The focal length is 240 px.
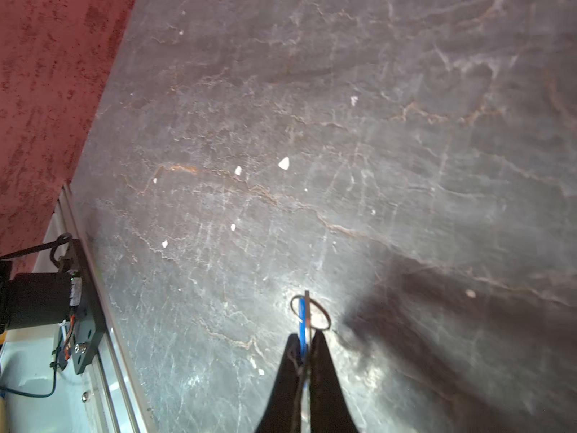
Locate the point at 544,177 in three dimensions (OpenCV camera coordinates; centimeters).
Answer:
(9.9, -1.4, 8.8)

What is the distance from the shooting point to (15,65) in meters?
0.44

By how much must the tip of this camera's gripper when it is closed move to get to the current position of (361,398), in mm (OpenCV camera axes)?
(31, 34, 22)

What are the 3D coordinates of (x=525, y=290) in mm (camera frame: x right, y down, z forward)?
(89, 26, 87)

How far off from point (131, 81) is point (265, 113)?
1.097 feet

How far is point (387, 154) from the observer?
12.7 cm

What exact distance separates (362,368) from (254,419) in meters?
0.08

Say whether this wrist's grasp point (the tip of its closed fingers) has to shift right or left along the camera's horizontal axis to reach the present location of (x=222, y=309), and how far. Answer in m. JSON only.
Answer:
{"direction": "left", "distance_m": 0.053}

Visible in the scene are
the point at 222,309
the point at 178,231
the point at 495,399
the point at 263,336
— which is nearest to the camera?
the point at 495,399

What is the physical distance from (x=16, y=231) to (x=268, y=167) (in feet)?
2.15

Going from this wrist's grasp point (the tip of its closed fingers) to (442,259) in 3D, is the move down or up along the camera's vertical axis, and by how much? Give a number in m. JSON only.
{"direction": "up", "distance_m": 0.030}

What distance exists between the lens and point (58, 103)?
49.1cm

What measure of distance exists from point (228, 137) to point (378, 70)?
0.434 ft

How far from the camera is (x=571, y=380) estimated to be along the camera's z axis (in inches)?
3.06

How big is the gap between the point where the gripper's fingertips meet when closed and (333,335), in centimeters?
4.2

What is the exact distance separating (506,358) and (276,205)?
5.27 inches

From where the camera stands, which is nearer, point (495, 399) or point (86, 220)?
point (495, 399)

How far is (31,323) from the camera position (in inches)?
11.75

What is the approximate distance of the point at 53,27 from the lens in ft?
1.46

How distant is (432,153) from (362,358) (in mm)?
100

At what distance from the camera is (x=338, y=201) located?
0.460ft

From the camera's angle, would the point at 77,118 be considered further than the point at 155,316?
Yes

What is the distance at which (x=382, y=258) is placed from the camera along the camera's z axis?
0.12 meters

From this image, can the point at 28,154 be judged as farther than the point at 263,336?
Yes

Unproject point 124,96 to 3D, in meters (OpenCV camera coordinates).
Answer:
(-0.263, -0.182, 0.402)

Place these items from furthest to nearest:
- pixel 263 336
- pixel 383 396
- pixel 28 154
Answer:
pixel 28 154
pixel 263 336
pixel 383 396

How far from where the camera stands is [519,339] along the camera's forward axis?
8.7 cm
